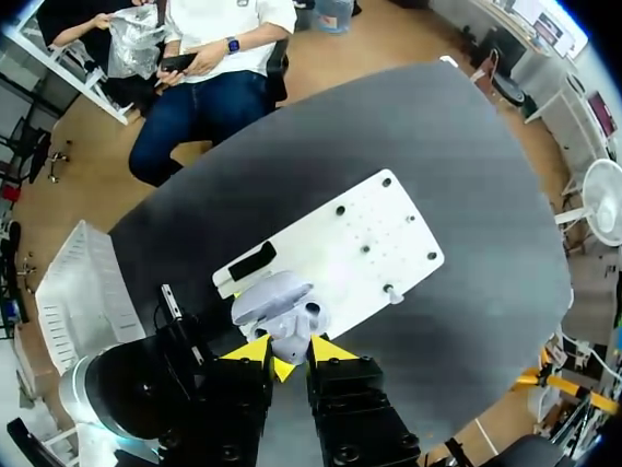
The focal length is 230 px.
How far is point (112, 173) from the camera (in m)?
1.220
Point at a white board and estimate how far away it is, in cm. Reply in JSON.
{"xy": [324, 246], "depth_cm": 30.1}
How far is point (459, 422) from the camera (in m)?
0.262
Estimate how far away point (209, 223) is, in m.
0.324
